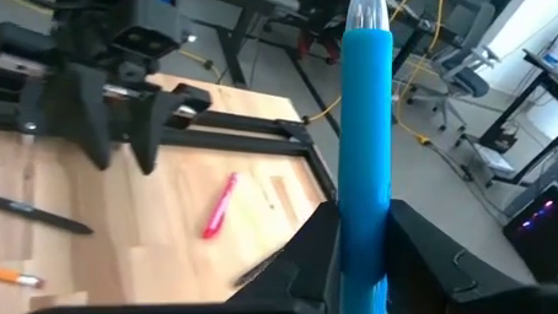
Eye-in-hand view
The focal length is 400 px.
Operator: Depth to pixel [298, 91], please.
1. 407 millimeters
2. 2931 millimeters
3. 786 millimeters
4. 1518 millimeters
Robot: 2
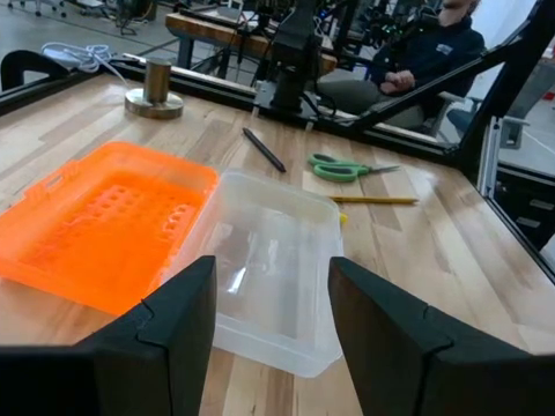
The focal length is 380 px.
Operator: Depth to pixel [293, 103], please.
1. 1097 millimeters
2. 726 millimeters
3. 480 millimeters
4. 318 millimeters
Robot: 2
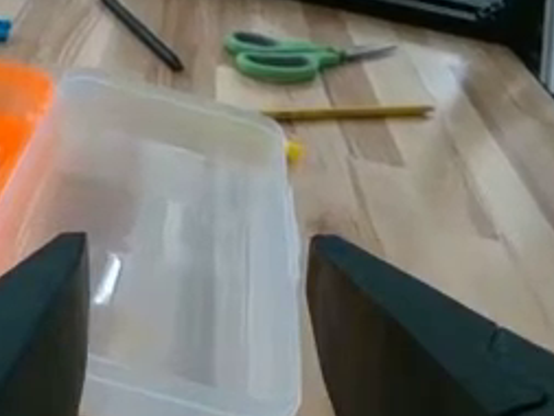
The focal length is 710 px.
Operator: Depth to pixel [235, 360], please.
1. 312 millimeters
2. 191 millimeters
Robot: 1
